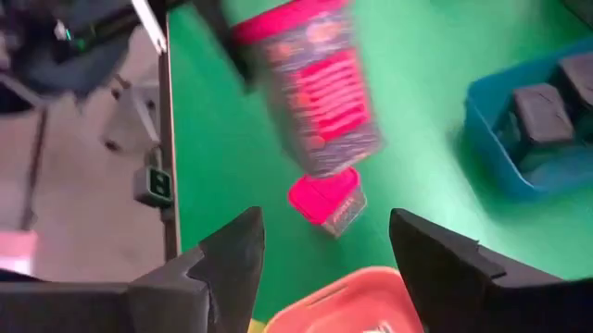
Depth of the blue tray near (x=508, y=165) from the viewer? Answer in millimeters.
Roughly 272 mm.

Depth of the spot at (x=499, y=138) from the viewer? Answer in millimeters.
Roughly 312 mm.

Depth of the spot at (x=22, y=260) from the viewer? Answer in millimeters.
Roughly 1603 mm.

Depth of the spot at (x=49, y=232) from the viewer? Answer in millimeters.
Roughly 1638 mm.

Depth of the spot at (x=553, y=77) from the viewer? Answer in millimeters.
Roughly 275 mm.

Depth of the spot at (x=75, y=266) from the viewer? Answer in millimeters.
Roughly 1494 mm.

